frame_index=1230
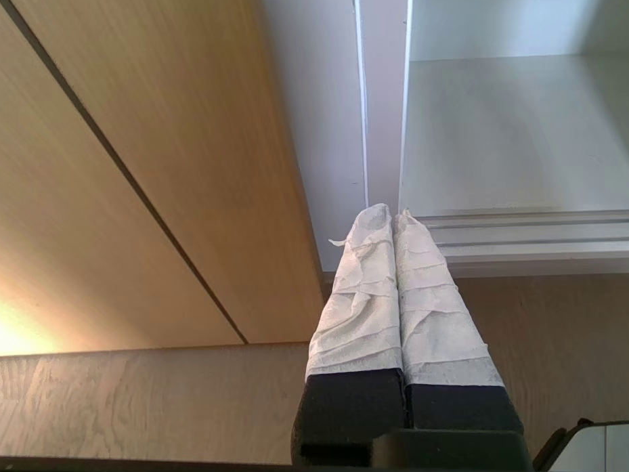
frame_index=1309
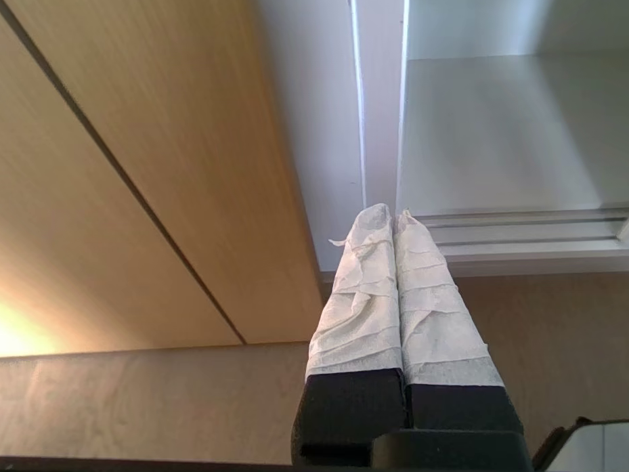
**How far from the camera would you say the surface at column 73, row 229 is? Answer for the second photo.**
~499mm

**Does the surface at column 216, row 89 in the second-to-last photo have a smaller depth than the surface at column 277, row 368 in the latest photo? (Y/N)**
Y

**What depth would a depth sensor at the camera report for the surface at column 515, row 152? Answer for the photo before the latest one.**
~944mm

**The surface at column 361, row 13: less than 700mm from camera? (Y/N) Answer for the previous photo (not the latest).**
Y

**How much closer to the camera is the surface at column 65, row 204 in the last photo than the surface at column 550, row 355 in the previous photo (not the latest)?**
300mm

